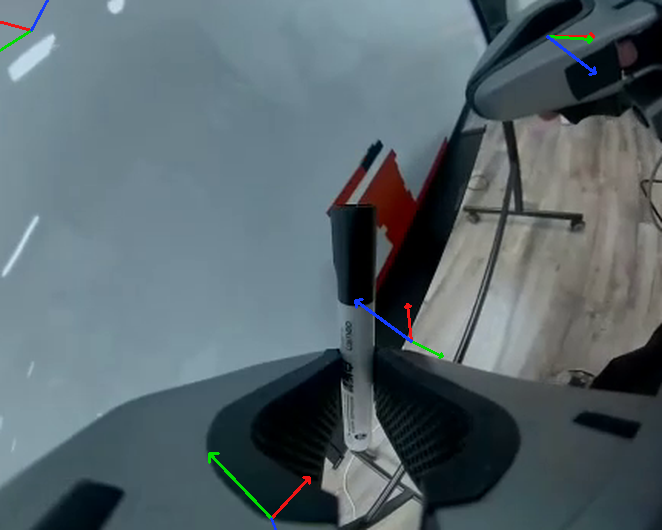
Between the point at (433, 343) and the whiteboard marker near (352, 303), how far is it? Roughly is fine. The distance is about 102 cm.
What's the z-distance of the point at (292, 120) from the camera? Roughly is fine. Roughly 14 cm.
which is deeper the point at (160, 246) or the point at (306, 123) The point at (306, 123) lies farther out.
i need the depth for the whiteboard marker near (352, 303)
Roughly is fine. The camera is 10 cm from the whiteboard marker near (352, 303).
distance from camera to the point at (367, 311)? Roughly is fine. It's roughly 10 cm from the lens.
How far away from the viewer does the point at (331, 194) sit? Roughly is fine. I'd say 18 cm.
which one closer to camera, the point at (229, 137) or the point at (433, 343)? The point at (229, 137), I think.
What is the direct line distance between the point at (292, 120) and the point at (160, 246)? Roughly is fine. approx 11 cm
